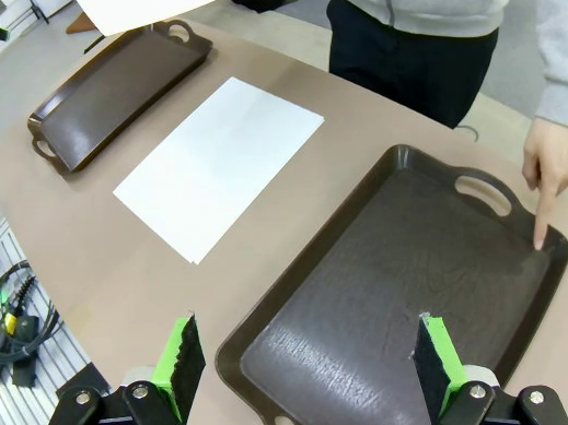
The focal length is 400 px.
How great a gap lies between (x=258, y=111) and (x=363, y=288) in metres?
0.347

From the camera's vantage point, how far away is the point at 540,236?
0.413m

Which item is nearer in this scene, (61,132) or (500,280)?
(500,280)

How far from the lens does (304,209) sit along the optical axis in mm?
540

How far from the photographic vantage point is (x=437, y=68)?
0.714 m

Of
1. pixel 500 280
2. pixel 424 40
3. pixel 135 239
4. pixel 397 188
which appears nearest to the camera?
pixel 500 280

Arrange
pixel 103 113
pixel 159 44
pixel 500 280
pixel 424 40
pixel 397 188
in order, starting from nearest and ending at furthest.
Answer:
pixel 500 280 < pixel 397 188 < pixel 424 40 < pixel 103 113 < pixel 159 44

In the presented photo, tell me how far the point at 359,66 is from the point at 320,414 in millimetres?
723

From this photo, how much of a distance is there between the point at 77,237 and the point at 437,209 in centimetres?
55.6

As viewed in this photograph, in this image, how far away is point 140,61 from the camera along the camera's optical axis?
2.588 ft

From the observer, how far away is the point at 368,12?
685mm

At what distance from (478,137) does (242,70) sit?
51.99 inches

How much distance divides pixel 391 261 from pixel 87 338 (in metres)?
0.437

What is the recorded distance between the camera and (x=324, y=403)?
0.407 metres

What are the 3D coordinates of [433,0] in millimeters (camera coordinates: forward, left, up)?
(546, -240, 346)

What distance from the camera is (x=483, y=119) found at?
5.422ft

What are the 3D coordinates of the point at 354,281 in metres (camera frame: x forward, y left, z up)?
(0.472, -0.085, -0.084)

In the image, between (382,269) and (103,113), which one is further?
(103,113)

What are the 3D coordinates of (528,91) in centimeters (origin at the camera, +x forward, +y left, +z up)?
(169.2, -124.7, 62.5)

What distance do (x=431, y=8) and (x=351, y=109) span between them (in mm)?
227

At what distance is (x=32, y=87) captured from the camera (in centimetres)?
238.4

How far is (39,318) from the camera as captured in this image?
69.2 centimetres

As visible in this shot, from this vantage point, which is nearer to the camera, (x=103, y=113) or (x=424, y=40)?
(x=424, y=40)
